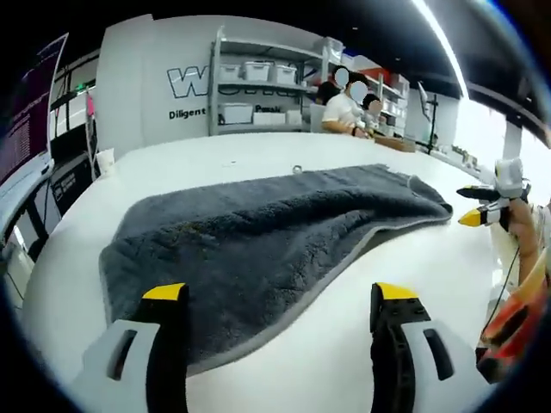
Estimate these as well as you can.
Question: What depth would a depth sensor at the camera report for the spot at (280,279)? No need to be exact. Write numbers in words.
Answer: fifteen centimetres

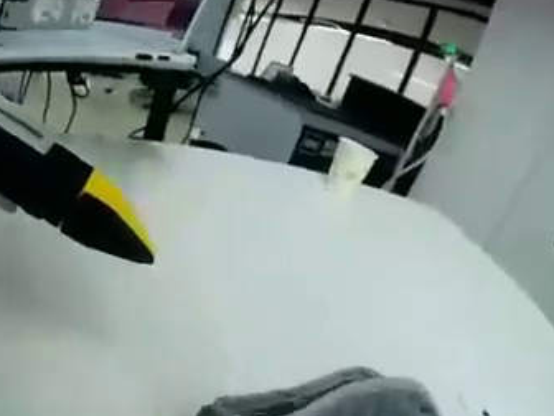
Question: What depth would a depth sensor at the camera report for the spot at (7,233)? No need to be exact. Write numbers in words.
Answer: twenty centimetres

